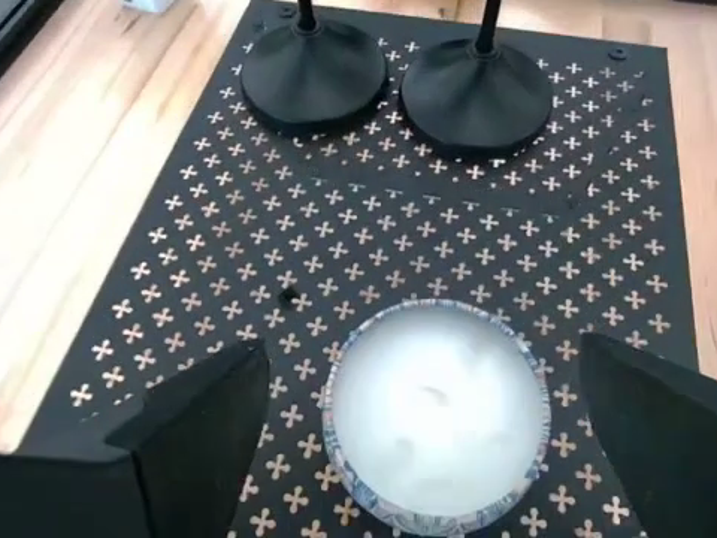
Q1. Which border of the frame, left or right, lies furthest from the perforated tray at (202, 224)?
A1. right

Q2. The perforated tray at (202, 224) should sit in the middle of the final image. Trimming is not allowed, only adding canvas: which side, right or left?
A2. left

